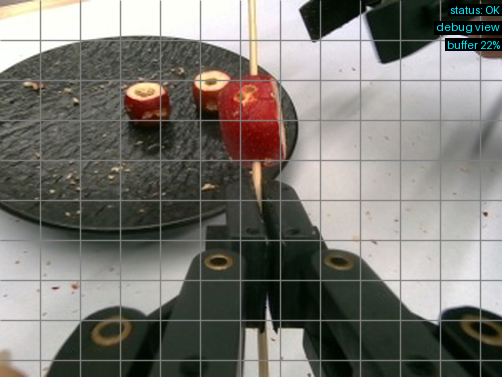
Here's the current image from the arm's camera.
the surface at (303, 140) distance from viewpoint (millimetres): 250
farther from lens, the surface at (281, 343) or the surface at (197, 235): surface at (197, 235)
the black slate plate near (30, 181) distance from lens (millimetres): 167
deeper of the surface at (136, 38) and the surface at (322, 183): surface at (136, 38)
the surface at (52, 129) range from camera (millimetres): 204
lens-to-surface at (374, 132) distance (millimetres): 268
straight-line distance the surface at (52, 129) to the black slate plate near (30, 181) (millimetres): 50
